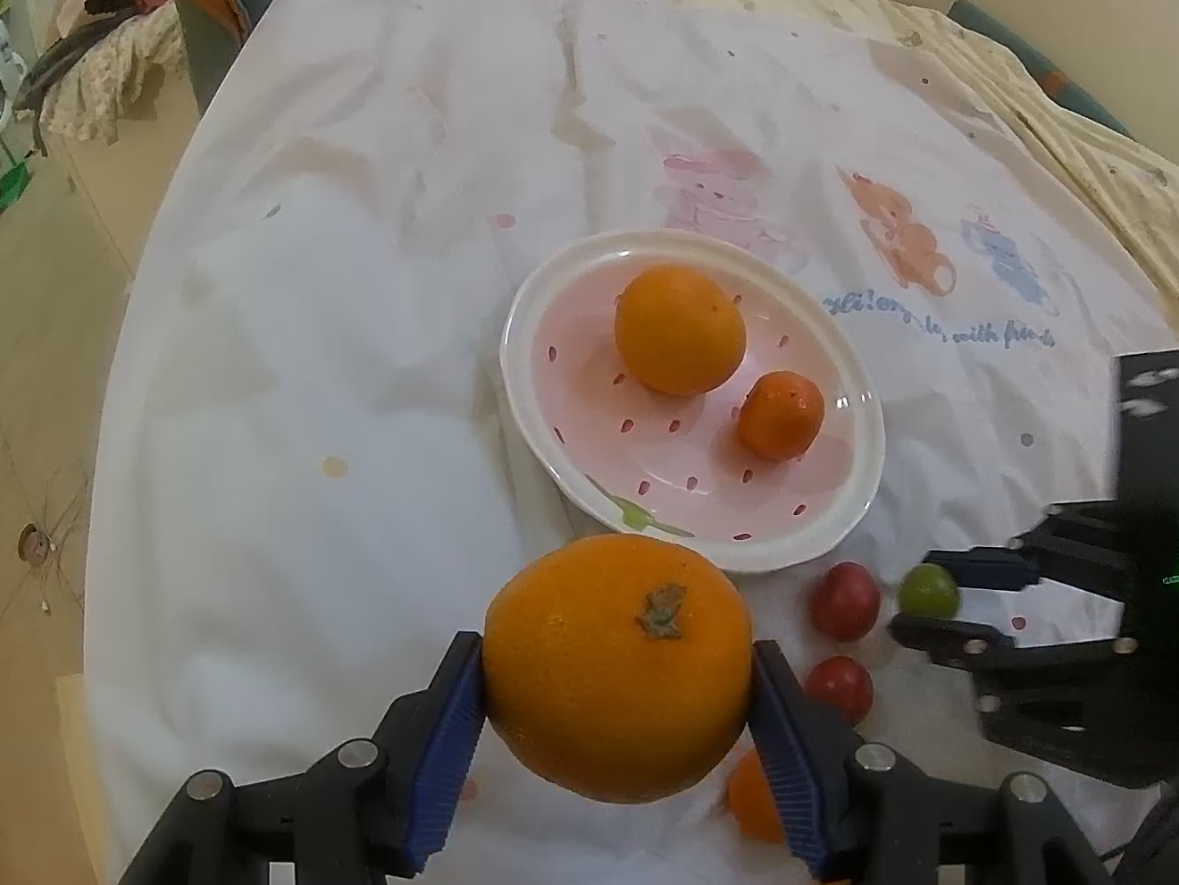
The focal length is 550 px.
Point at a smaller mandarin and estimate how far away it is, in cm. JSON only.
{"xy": [782, 413], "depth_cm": 24.2}
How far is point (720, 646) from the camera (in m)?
0.10
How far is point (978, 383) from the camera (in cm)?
32.6
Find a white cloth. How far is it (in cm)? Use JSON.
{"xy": [430, 114], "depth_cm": 29.6}
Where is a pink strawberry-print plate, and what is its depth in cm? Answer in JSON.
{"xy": [648, 462], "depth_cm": 25.5}
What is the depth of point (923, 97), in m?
0.53
